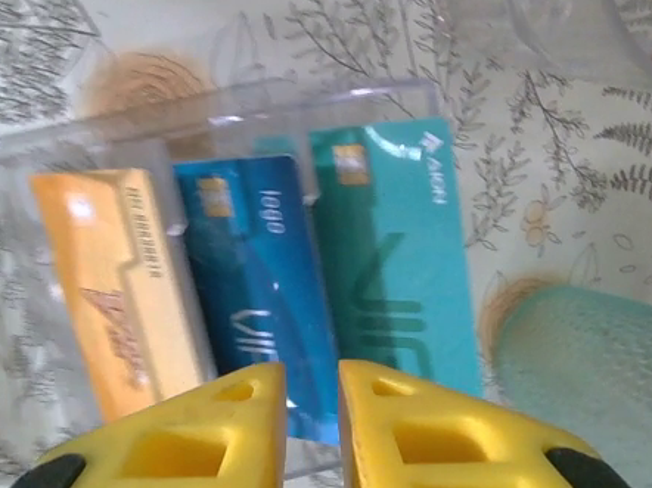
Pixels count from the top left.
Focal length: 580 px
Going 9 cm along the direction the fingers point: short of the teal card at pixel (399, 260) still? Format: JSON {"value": false}
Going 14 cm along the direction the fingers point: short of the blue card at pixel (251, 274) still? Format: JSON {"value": false}
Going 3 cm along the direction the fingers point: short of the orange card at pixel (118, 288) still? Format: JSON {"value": true}
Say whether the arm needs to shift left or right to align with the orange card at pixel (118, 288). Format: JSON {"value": "left"}
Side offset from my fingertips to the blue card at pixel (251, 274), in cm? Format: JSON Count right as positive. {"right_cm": -1.6}
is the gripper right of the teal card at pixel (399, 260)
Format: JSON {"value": false}
